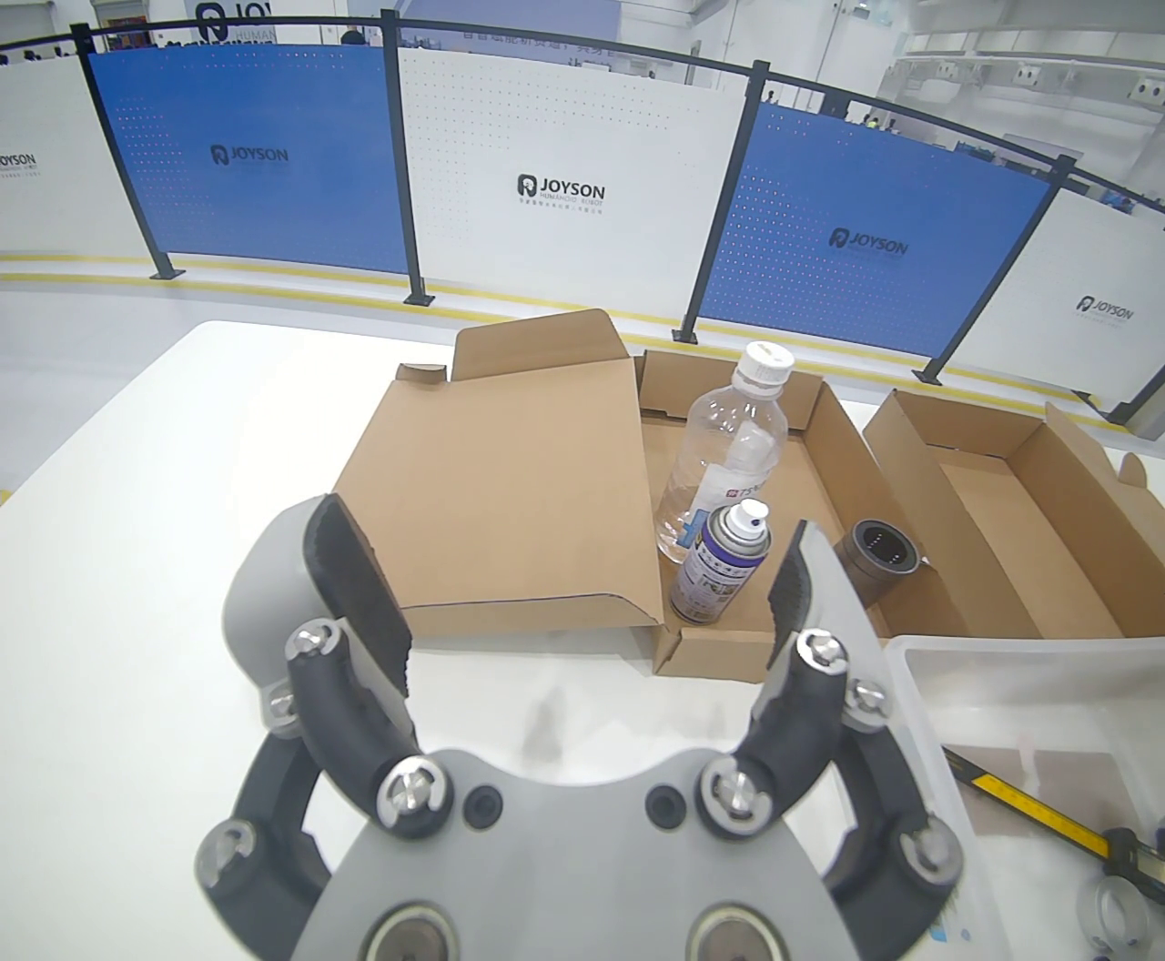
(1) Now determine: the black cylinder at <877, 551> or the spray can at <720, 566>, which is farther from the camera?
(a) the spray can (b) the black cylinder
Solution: (b)
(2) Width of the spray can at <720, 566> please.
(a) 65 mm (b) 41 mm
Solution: (b)
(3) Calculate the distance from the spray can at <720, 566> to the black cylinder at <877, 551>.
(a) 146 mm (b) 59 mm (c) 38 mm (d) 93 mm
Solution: (a)
